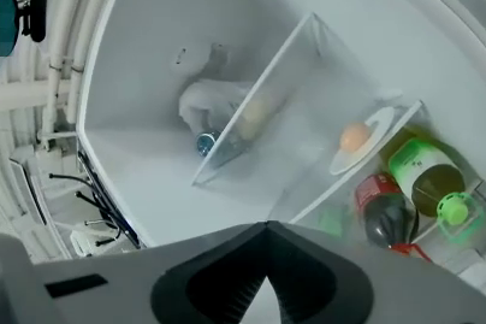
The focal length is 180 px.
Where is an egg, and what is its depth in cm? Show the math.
Pixel: (356, 134)
Edges: (341, 149), (365, 125)
Size in the image = sqrt((365 - 341)^2 + (149 - 125)^2) = 34 px
Actual size: about 5.7 cm
Distance = focal length * actual size / size in the image = 180 * 5.7 / 34 = 30.2 cm
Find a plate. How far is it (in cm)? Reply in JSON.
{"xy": [383, 125], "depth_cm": 25.5}
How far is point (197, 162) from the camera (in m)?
0.453
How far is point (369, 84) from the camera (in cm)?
35.6
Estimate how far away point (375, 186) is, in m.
0.299
